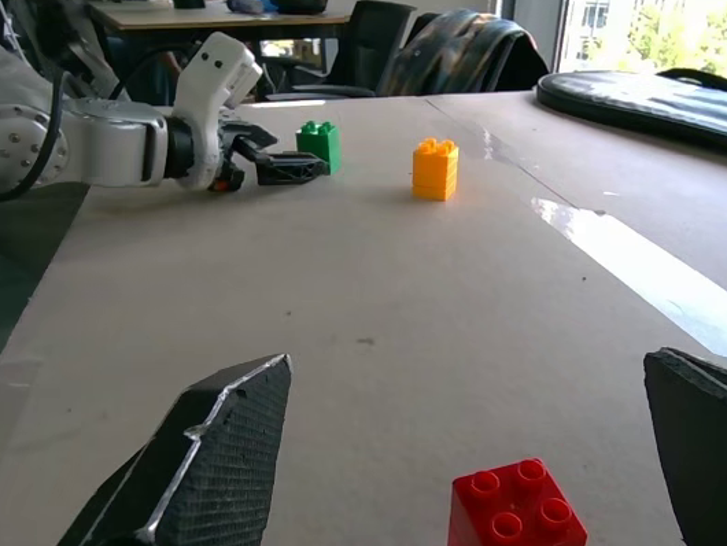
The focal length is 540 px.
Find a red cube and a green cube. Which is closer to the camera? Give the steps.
Red cube: pixel (516, 535), depth ≈ 15.2 cm
Green cube: pixel (317, 137), depth ≈ 49.8 cm
Comparison: 15.2 < 49.8
Closer to the camera: red cube
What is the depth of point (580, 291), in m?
0.341
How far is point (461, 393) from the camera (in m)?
0.259
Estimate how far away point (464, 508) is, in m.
0.164
